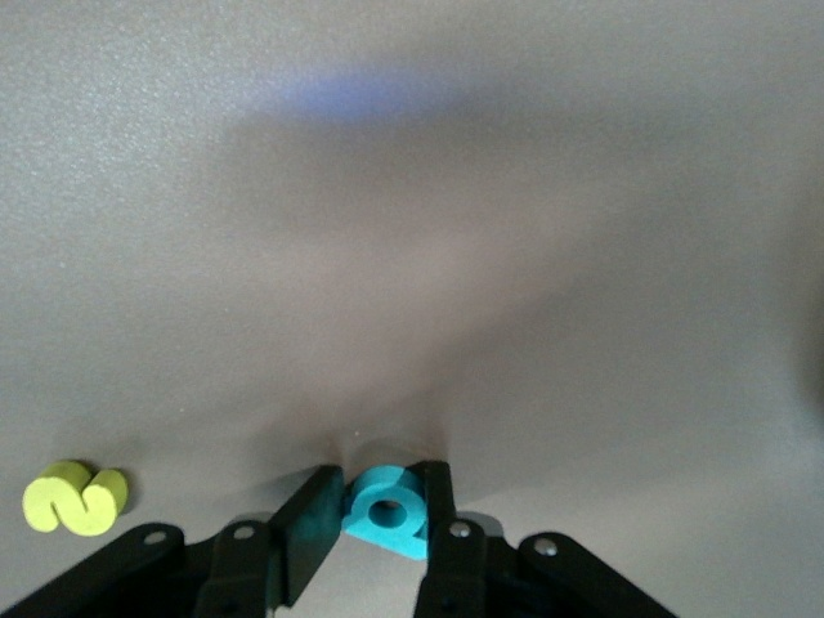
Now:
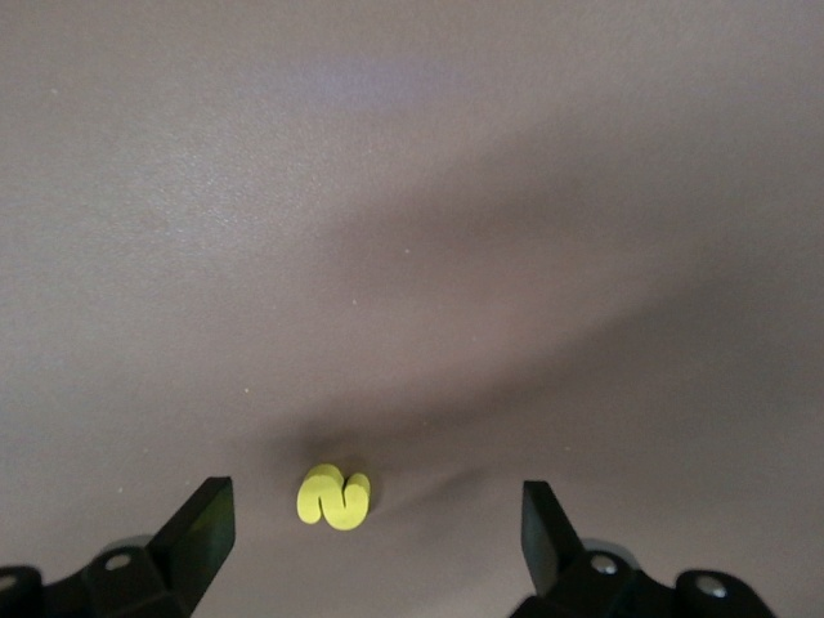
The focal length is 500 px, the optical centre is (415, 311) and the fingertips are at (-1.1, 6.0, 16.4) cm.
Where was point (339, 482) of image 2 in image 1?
[76, 485]
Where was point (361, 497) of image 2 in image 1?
[105, 500]
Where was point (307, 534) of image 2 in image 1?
[44, 543]
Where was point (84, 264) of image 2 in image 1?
out of view
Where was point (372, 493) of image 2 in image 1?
[130, 491]
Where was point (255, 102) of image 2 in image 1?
out of view
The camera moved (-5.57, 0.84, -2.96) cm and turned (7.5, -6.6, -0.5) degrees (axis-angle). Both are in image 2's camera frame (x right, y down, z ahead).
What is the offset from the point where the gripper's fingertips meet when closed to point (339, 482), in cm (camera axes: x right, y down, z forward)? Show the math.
Match in image 1: (76, 485)
Lens distortion: small
Corrected for the turn = (76, 485) rotated by (-7.5, 6.6, 0.5) degrees = (137, 544)
Shift in x = 137 - 339 = -202 px
Pixels from centre = 137 - 415 = -278 px
Depth = (focal length * move right - pixels from centre * move ahead) / shift = (500 * (-5.57) - (-278) * (-2.96)) / (-202) = (-2785 - 822.88) / (-202) = -3607.88 / (-202) = 17.9 cm
Right of the camera = (x - centre x) * depth / focal length = (339 - 415) * 17.9 / 500 = -2.7 cm
Down from the camera = (y - centre y) * depth / focal length = (482 - 311) * 17.9 / 500 = 6.1 cm
Offset = (right, down, depth) - fingertips = (-2.7, 6.1, 17.9) - (-1.1, 6.0, 16.4) = (-1.6, 0.1, 1.5) cm
If I closed now, would that point be between the fingertips? maybe
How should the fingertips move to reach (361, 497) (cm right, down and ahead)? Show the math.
Match in image 1: (105, 500)
Lens distortion: small
Corrected for the turn = (105, 500) rotated by (-7.5, 6.6, 0.5) degrees = (163, 562)
Shift in x = 163 - 361 = -198 px
Pixels from centre = 163 - 415 = -252 px
Depth = (focal length * move right - pixels from centre * move ahead) / shift = (500 * (-5.57) - (-252) * (-2.96)) / (-198) = (-2785 - 745.92) / (-198) = -3530.92 / (-198) = 17.8 cm
Right of the camera = (x - centre x) * depth / focal length = (361 - 415) * 17.8 / 500 = -1.9 cm
Down from the camera = (y - centre y) * depth / focal length = (497 - 311) * 17.8 / 500 = 6.6 cm
Offset = (right, down, depth) - fingertips = (-1.9, 6.6, 17.8) - (-1.1, 6.0, 16.4) = (-0.8, 0.6, 1.4) cm
If I closed now, would that point be between the fingertips? maybe
